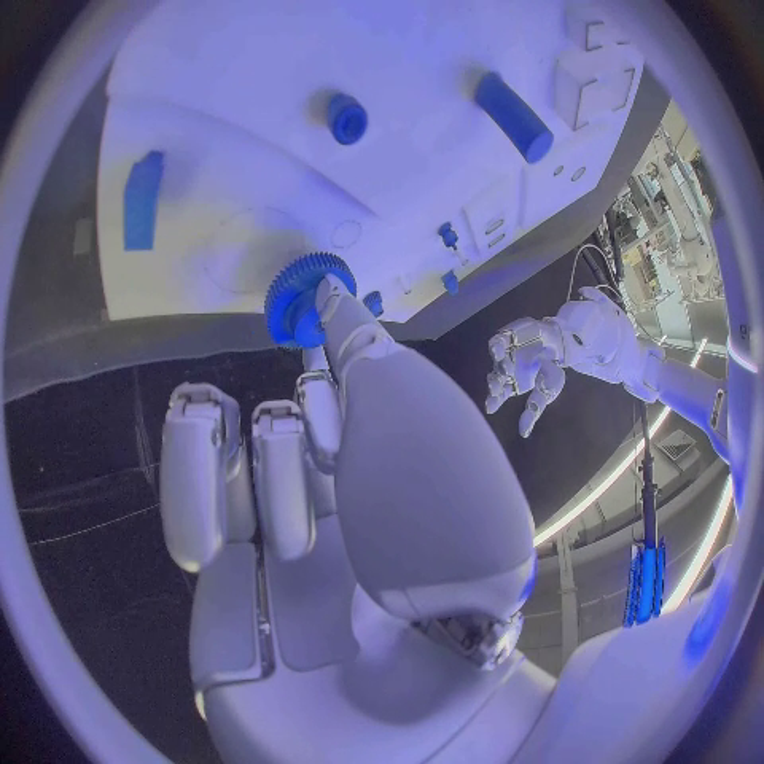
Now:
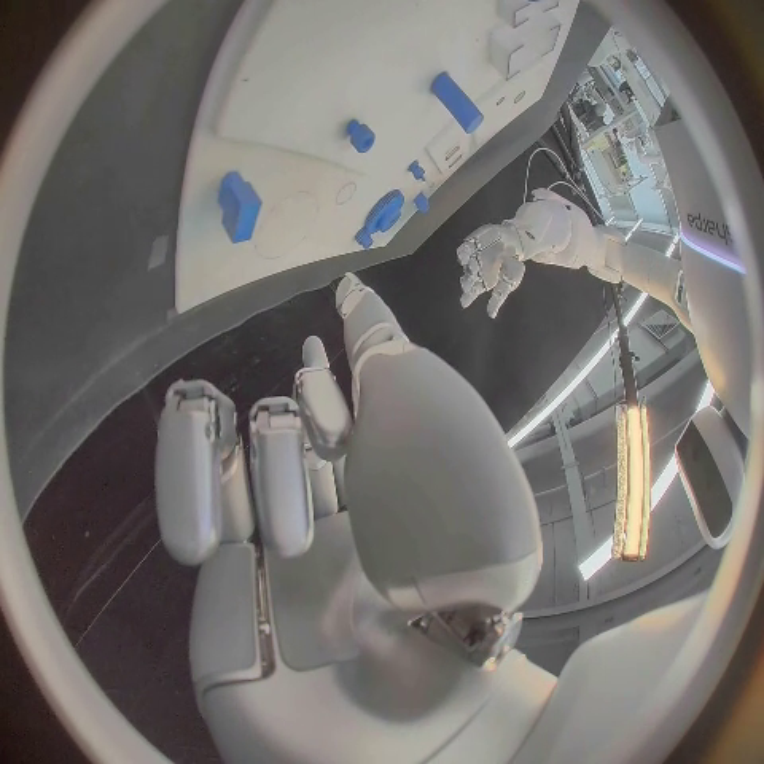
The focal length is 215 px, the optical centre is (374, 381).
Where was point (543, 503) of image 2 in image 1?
[532, 627]
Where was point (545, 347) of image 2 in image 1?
[560, 466]
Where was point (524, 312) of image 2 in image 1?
[543, 426]
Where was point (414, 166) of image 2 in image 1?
[445, 228]
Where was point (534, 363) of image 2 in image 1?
[546, 481]
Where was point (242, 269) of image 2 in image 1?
[194, 294]
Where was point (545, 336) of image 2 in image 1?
[561, 454]
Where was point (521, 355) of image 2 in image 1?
[533, 471]
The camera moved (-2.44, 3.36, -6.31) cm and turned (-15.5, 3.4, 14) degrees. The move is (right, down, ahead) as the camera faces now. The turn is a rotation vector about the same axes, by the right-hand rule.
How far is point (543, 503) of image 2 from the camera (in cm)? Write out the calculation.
Match in image 1: (532, 627)
Lens distortion: too large to triangulate
Depth ≈ 215.0 cm
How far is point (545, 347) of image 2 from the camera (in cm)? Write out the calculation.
Match in image 1: (560, 466)
Lens distortion: too large to triangulate
Depth ≈ 104.1 cm
